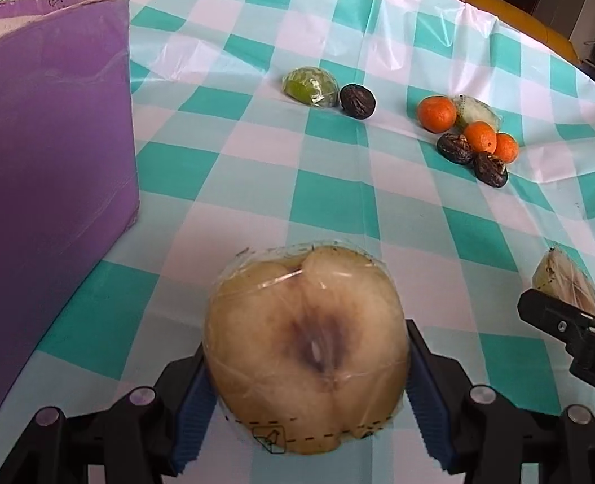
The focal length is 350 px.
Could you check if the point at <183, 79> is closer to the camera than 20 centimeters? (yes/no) No.
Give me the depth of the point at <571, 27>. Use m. About 1.959 meters.
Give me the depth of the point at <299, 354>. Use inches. About 3.5 inches.
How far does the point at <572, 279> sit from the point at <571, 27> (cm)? About 353.4 centimeters.
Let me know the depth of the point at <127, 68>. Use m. About 0.123 meters.
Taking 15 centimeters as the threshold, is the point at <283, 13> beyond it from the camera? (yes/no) Yes.
